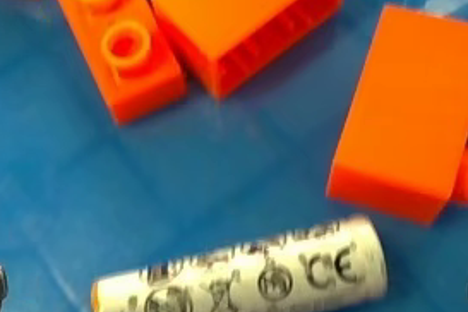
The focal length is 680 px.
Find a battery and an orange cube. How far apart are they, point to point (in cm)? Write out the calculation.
Battery: at (295, 275), depth ≈ 10.4 cm
Orange cube: at (403, 163), depth ≈ 10.6 cm
Gap in the image plane ≈ 2.5 cm
Depth gap = 10.6 - 10.4 = 0.2 cm
Distance = √(gap in the image plane² + depth gap²) = √(2.5² + 0.2²) = 2.5 cm
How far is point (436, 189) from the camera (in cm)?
10.4
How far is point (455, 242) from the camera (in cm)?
11.2
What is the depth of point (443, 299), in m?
0.11
